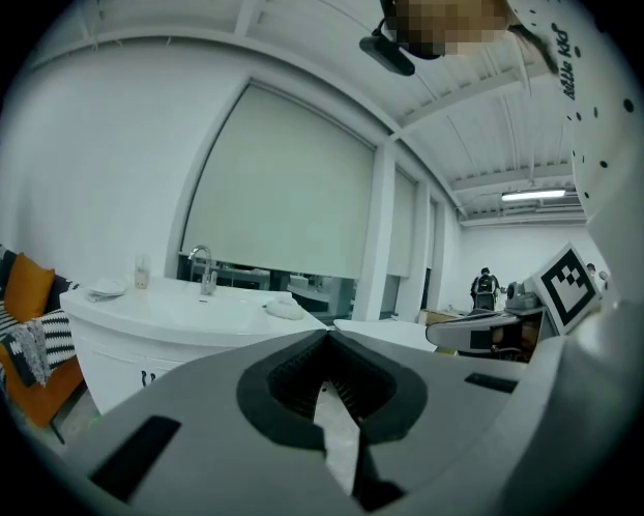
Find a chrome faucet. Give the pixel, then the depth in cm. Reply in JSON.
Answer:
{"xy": [207, 286], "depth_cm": 69.5}

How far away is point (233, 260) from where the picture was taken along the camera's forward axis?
0.972 m

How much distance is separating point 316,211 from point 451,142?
8.330ft

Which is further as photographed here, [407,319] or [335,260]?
[407,319]

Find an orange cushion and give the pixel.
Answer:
(28,285)

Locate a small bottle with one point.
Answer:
(143, 269)

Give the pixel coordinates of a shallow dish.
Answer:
(105, 290)

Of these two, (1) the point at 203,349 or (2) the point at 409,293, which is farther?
(2) the point at 409,293

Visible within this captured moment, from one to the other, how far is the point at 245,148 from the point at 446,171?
11.265 feet

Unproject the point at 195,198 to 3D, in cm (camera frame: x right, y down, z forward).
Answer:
(-83.0, -38.5, 82.0)

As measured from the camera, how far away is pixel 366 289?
1.583m

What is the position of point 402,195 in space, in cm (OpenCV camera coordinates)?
(127.6, -99.7, 221.9)

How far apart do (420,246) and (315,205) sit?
1969 mm

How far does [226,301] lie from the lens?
2.288ft

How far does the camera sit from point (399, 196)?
2.164m

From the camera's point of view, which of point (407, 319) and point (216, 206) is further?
point (407, 319)

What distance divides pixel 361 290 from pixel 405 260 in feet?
3.681

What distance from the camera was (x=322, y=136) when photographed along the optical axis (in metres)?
1.350

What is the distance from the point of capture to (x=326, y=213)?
54.72 inches

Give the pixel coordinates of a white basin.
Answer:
(188, 312)

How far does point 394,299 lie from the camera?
244.1 centimetres

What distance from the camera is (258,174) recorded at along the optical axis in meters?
1.045
